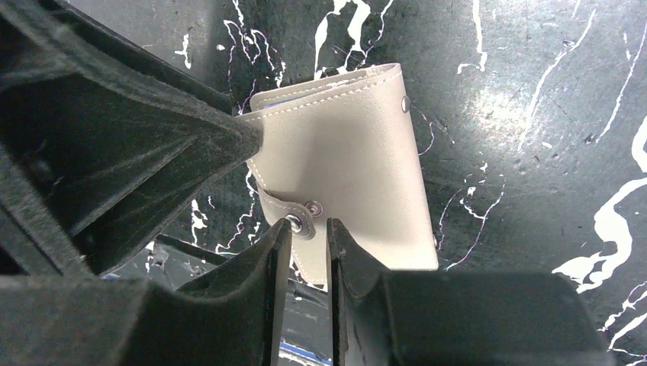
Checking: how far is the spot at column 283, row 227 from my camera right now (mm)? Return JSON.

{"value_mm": 136}

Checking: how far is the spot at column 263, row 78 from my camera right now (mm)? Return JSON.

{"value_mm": 156}

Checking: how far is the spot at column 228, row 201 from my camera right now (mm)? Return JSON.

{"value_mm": 202}

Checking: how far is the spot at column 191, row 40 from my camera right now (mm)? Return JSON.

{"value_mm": 156}

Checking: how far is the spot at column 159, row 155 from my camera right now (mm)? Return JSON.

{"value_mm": 103}

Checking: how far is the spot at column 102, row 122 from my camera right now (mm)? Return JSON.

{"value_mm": 87}

